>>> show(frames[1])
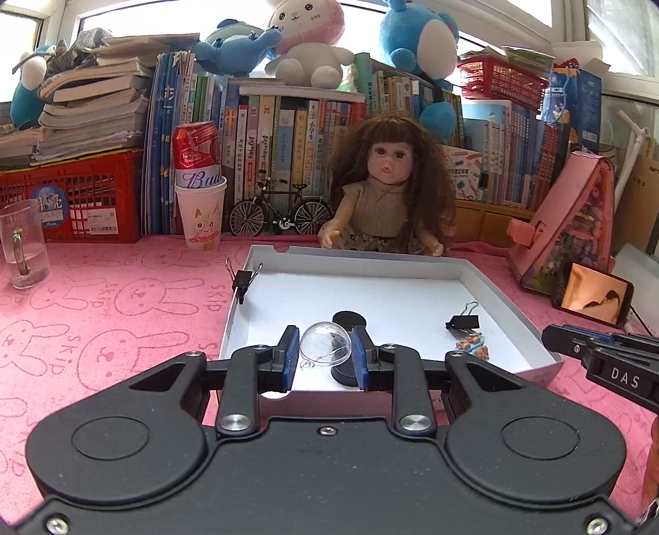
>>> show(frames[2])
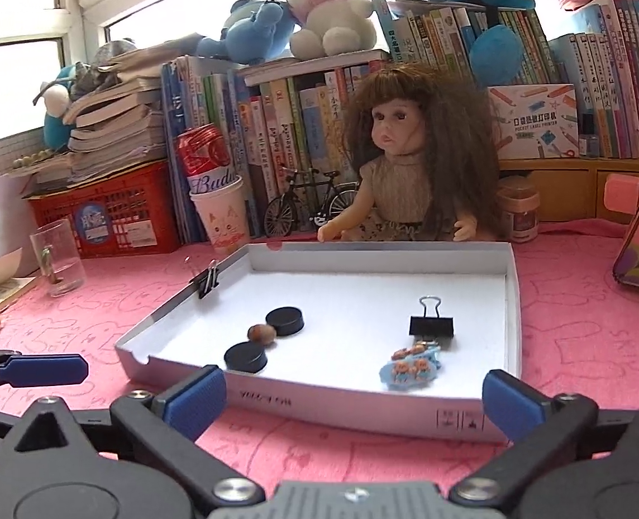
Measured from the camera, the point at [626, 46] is 39.2 cm away.
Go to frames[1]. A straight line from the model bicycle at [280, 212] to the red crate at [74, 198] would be 36.6 cm long.
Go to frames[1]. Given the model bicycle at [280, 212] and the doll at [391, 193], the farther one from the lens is the model bicycle.
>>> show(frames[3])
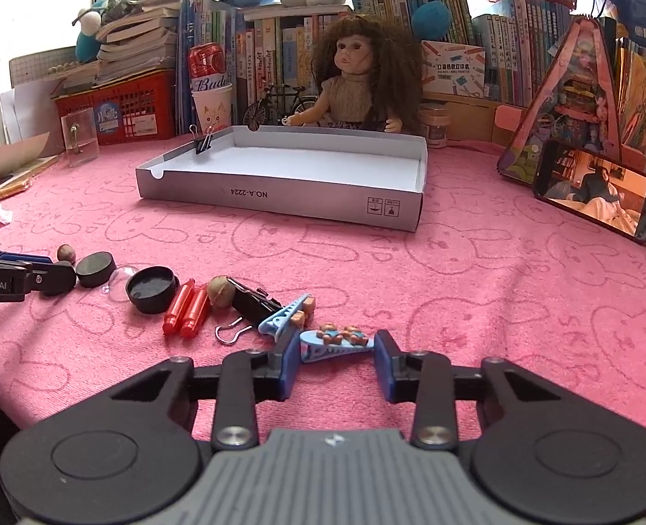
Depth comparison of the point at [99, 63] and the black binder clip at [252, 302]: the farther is the point at [99, 63].
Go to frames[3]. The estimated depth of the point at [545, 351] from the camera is 16.5 cm.
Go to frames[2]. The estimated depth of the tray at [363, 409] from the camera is 22.7 cm.
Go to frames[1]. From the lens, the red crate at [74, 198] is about 37.2 cm away.
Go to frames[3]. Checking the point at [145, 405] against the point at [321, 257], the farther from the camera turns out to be the point at [321, 257].
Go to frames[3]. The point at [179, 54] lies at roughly 56.9 cm from the camera.
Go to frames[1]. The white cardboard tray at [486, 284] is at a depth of 36.3 cm.
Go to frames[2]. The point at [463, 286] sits 38.1 cm from the camera.
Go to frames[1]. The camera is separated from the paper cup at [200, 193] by 38.2 cm.
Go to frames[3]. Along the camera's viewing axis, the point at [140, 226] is 29.4 cm out.
